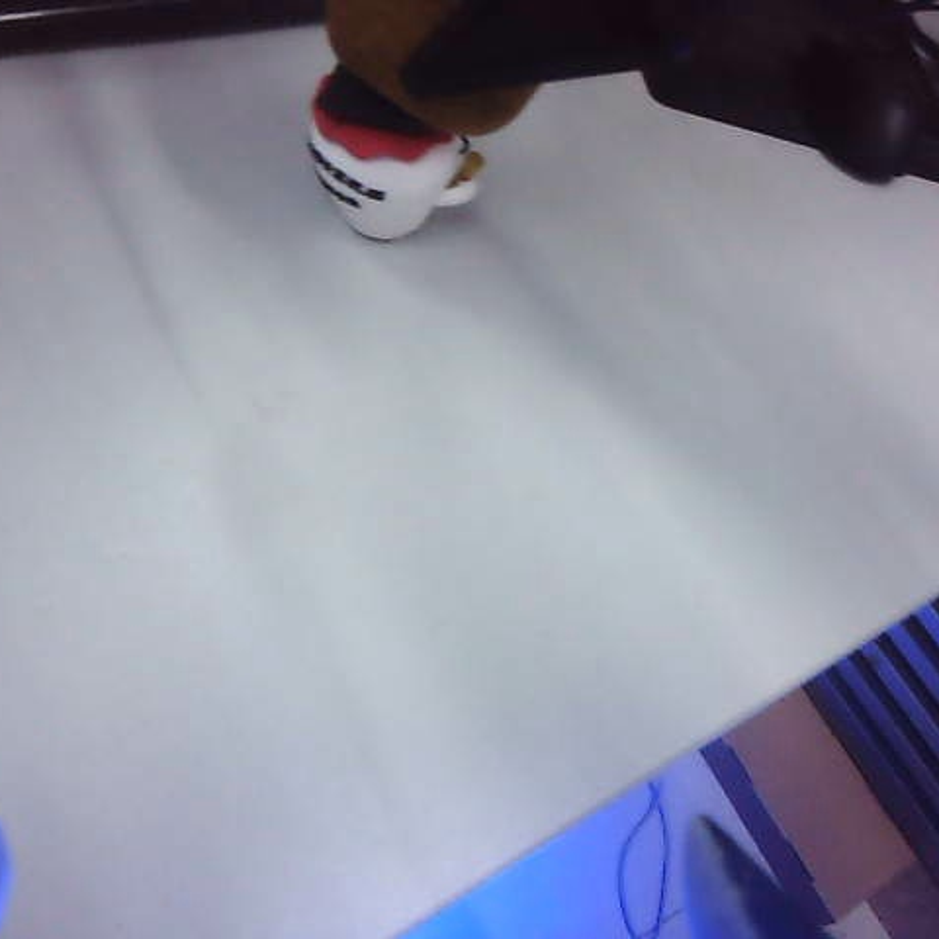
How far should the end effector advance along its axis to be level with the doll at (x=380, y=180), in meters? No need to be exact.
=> 0.25 m.
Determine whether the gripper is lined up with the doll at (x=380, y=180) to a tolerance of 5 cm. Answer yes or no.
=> Yes.
